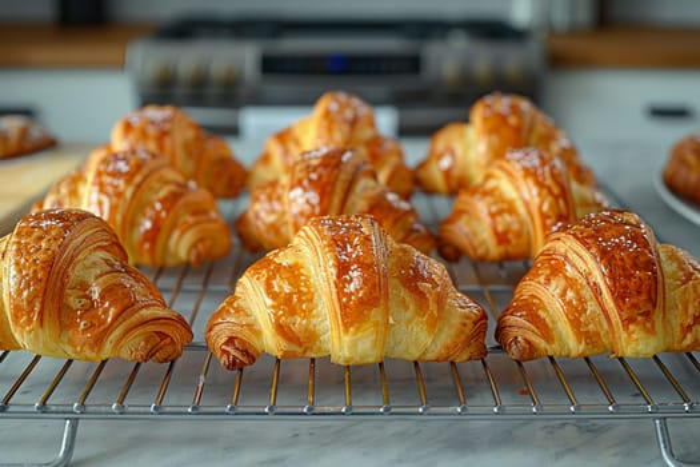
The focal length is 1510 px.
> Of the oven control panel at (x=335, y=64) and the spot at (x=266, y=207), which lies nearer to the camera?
the spot at (x=266, y=207)
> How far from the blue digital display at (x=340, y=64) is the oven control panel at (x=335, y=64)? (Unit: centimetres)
1.0 centimetres
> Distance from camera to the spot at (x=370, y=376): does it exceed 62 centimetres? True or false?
true
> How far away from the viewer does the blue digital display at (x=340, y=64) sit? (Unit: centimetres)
270.5 centimetres
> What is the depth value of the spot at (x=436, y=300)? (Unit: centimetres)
149.5 centimetres
